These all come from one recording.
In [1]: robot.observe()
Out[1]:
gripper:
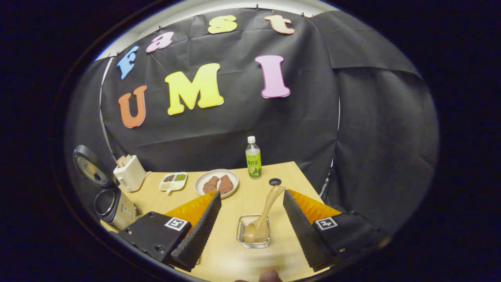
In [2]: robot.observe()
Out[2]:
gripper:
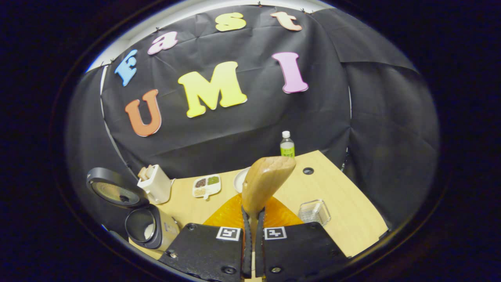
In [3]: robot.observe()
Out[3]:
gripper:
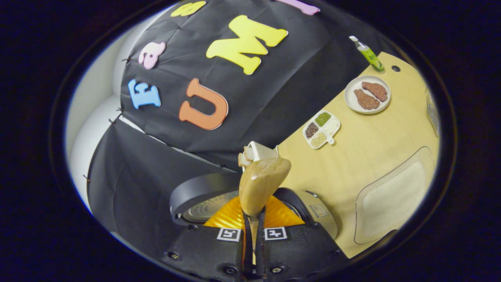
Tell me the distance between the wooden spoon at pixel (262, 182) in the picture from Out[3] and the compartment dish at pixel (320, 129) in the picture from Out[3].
around 501 millimetres
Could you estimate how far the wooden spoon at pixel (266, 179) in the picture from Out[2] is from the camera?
around 80 millimetres
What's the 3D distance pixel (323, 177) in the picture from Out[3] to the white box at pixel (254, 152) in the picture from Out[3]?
around 302 millimetres
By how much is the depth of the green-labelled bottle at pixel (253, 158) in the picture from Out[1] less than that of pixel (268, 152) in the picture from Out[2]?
283 millimetres
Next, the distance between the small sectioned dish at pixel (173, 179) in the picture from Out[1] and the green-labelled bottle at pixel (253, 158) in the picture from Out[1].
around 447 millimetres
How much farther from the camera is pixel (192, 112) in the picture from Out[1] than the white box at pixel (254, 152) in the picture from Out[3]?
104 millimetres
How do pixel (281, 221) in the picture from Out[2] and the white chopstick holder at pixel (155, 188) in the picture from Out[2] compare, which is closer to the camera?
pixel (281, 221) in the picture from Out[2]
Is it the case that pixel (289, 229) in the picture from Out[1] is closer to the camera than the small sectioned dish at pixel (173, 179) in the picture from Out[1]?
yes
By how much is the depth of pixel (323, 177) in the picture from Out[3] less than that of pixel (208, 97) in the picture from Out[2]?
250 millimetres
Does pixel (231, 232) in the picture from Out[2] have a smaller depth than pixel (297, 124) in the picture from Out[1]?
yes
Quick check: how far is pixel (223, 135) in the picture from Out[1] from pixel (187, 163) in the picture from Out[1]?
around 317 millimetres
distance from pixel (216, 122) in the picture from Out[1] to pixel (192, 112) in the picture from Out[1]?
around 159 millimetres
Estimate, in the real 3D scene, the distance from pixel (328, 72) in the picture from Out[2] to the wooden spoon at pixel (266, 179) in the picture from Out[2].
around 946 millimetres
